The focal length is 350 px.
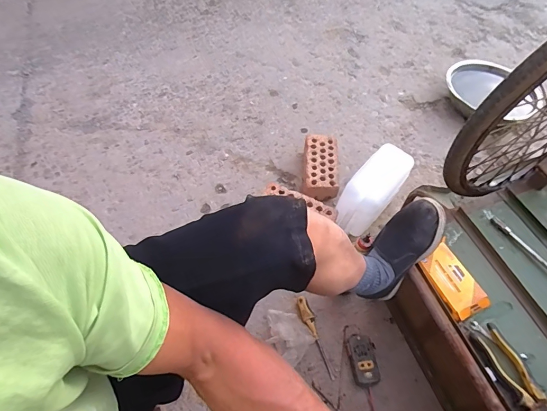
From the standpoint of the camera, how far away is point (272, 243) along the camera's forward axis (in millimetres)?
381

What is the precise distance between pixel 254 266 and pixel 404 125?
4.228 feet

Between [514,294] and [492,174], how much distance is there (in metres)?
0.330

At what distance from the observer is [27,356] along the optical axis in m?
0.203

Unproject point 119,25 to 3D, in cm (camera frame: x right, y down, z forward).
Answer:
(-76.0, -88.9, 172.8)

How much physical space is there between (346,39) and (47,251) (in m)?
1.918

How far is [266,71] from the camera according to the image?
1.585 metres

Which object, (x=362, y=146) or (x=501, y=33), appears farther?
(x=501, y=33)

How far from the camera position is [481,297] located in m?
0.684

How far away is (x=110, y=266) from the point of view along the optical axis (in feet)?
0.852

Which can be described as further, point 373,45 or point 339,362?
point 373,45

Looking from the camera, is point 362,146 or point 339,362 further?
point 362,146

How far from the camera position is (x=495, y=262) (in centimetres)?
74.8

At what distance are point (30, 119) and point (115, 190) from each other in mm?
516

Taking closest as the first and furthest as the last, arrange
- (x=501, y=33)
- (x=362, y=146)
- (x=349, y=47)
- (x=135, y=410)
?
(x=135, y=410) → (x=362, y=146) → (x=349, y=47) → (x=501, y=33)

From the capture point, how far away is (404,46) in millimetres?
1852

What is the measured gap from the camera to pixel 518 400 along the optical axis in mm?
602

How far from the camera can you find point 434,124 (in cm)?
148.0

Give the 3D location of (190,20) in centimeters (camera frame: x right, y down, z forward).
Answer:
(-43.7, -97.6, 184.3)

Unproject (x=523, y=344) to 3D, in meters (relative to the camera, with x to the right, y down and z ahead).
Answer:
(0.469, 0.259, 0.655)

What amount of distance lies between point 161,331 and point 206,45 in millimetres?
1657

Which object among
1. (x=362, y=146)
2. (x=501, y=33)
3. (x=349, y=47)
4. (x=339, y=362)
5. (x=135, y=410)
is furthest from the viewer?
(x=501, y=33)

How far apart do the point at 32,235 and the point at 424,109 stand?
161.6cm
